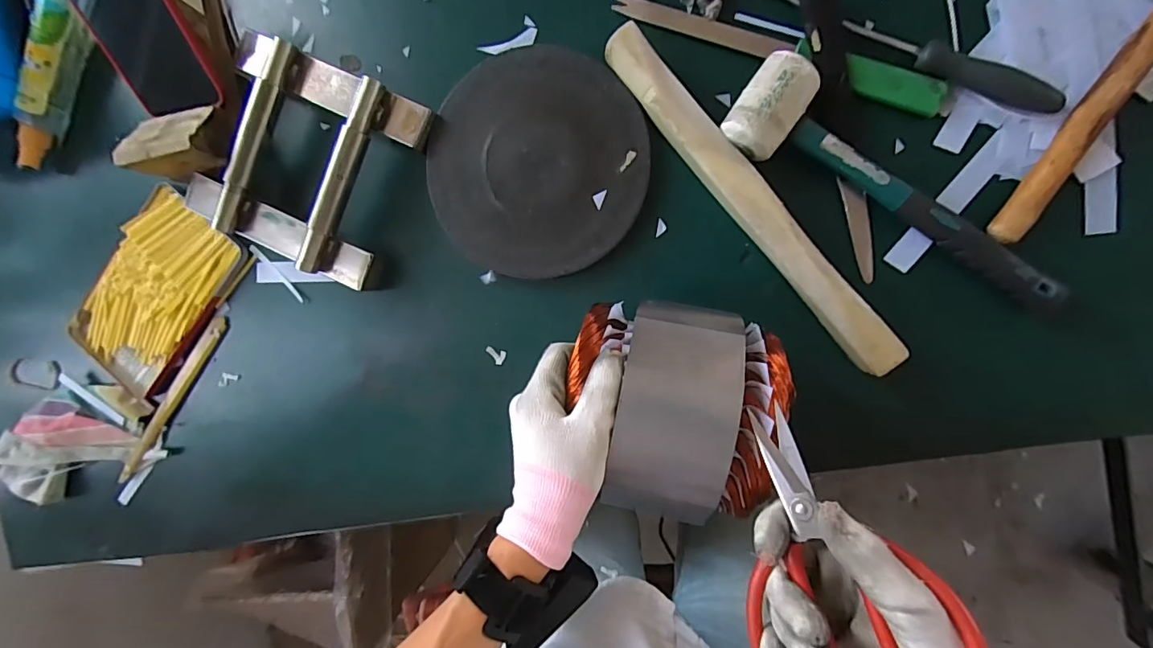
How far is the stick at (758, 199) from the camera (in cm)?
39.2
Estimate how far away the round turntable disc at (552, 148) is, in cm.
43.1
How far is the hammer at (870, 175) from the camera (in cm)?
37.3
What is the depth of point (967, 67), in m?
0.36
